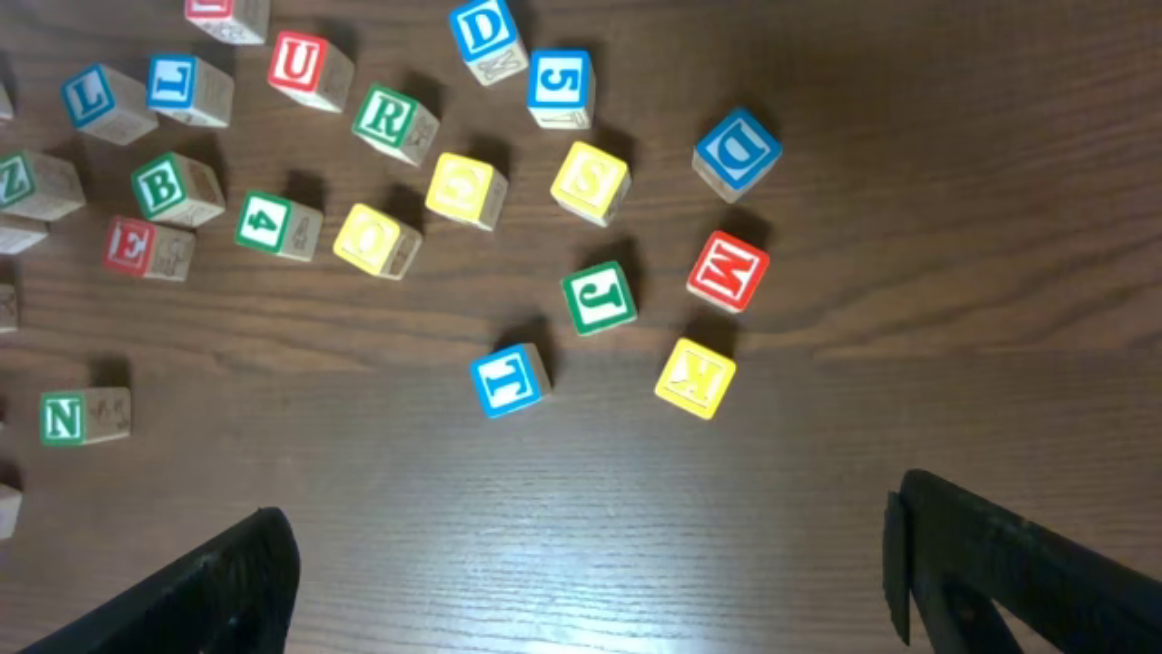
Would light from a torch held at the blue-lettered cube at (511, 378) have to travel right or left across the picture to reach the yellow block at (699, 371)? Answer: Right.
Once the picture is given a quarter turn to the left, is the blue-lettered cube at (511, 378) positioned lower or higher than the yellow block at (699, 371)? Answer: Lower.
